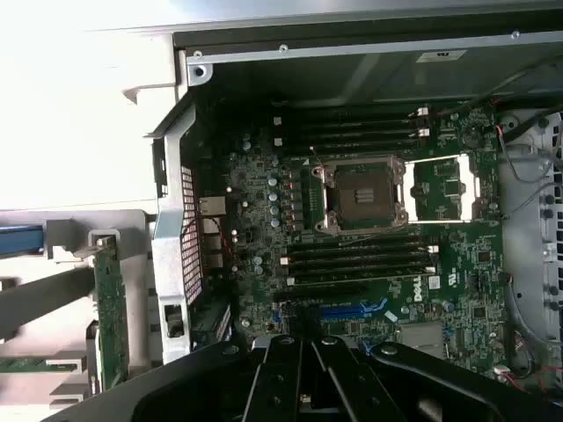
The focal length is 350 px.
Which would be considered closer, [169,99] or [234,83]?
[169,99]

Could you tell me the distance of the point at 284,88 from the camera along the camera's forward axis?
11.29 inches

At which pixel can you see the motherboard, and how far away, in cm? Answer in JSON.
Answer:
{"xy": [265, 221], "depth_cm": 35.1}

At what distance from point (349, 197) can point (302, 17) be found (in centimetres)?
18.9

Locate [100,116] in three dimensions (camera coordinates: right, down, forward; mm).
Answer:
(-192, -105, 366)

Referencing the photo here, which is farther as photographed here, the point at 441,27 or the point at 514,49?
the point at 514,49

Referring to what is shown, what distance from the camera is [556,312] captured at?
365mm

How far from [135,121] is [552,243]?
1.525 feet

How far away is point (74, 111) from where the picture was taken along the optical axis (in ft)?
1.200

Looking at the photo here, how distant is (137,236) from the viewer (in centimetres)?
36.5

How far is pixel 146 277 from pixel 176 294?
187mm

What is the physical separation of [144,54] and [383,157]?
240mm

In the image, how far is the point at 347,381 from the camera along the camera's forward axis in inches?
3.40

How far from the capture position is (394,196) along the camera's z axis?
0.349m

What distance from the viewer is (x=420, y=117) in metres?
0.335

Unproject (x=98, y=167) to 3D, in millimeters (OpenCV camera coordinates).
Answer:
(-194, -51, 368)

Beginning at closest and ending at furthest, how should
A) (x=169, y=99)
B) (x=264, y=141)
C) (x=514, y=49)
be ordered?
(x=169, y=99), (x=514, y=49), (x=264, y=141)

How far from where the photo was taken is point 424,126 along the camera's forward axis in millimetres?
335
